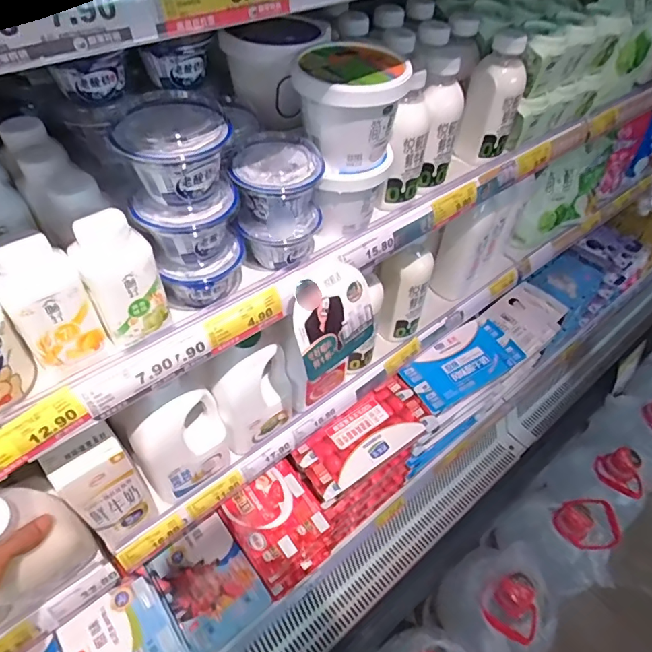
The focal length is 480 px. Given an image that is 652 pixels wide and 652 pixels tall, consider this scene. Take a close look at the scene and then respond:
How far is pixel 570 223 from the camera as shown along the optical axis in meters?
1.113

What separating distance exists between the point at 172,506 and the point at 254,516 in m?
0.145

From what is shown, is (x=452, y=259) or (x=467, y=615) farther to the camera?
(x=467, y=615)

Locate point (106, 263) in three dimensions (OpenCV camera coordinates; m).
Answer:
(-0.179, -0.051, 0.392)

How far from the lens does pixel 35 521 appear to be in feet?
1.441

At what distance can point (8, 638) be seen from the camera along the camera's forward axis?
57.8 cm

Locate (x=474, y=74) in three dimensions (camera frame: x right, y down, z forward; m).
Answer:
(0.201, -0.340, 0.652)

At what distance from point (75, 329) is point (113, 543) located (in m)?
0.362

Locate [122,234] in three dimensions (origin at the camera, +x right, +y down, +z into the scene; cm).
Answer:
(-16.6, -7.5, 39.4)

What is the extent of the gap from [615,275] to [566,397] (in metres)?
0.360

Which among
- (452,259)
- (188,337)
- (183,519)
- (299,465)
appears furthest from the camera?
(452,259)

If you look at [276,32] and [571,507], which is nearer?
[276,32]

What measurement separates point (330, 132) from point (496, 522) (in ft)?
3.684

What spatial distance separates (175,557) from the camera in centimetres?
76.7

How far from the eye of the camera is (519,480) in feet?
4.150

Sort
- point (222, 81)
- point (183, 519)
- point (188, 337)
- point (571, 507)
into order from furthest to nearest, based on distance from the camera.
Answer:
1. point (571, 507)
2. point (183, 519)
3. point (222, 81)
4. point (188, 337)

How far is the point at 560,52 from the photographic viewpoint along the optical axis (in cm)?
62.2

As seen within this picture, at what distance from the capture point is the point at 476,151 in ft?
2.188

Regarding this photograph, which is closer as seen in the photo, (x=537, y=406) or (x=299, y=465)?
(x=299, y=465)

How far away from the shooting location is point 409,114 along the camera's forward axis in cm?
53.1

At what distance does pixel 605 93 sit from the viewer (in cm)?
79.1

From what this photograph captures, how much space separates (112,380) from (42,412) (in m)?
0.061

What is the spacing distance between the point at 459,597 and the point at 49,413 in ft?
3.407
